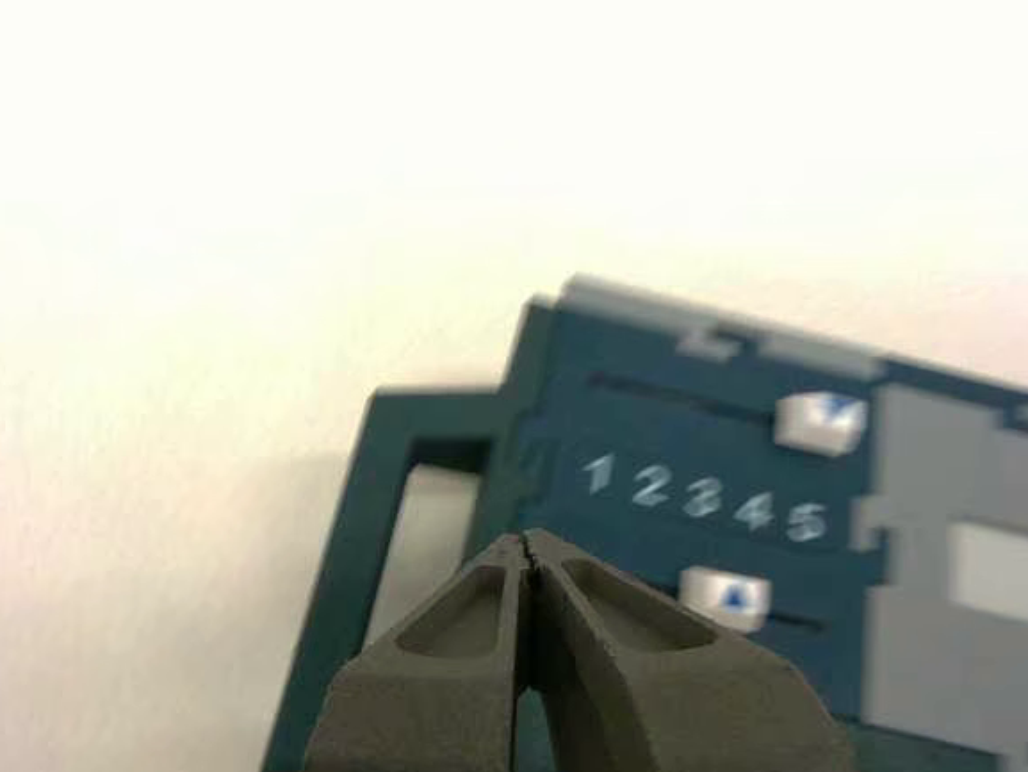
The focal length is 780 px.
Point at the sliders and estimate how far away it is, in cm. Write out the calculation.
Location: (818, 423)
Endpoints: (814, 454), (826, 392)
Size in the image = √((826 - 814)² + (454 - 392)²) = 63 px
Real size ≈ 1.8 cm
Distance = focal length · real size / size in the image = 780 · 1.8 / 63 = 22.3 cm
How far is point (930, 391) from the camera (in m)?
0.233
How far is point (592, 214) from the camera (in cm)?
34.7
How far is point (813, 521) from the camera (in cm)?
21.5
